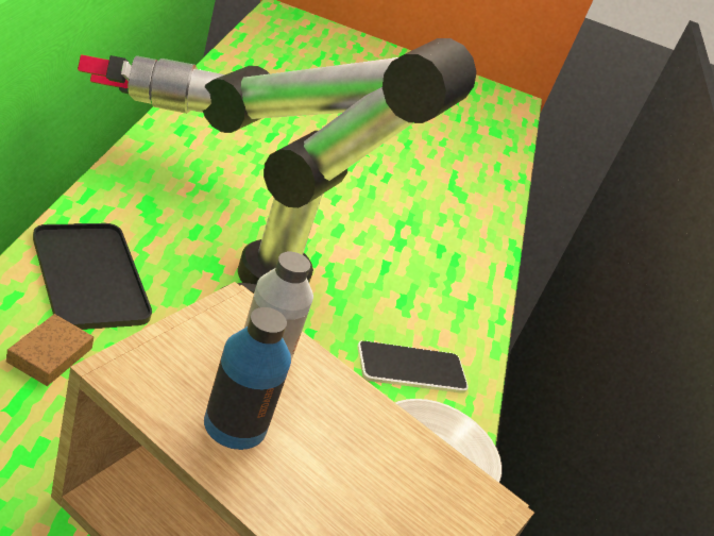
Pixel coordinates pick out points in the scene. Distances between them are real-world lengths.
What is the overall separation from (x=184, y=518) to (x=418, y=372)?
40.8 cm

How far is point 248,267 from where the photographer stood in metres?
1.242

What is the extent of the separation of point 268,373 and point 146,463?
0.960 feet

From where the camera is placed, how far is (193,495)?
943mm

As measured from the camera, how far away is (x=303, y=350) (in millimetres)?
911

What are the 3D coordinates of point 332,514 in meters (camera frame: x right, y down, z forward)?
(-0.021, 0.206, 0.761)

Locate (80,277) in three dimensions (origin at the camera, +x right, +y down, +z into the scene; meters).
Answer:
(-0.360, 0.012, 1.170)

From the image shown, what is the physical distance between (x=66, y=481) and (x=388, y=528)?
13.06 inches

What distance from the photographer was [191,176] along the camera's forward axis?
1.437 metres

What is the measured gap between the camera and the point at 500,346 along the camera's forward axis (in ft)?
4.353

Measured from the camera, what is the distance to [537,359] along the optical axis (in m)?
2.160

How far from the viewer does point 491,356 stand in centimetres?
130.0

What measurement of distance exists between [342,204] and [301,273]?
0.692 meters

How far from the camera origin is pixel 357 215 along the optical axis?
148.9 centimetres

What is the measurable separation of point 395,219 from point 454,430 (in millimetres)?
469

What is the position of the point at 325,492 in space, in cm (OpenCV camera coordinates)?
(-2.7, 19.2, 77.7)

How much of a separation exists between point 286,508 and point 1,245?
0.918 metres

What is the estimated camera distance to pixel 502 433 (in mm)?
2230
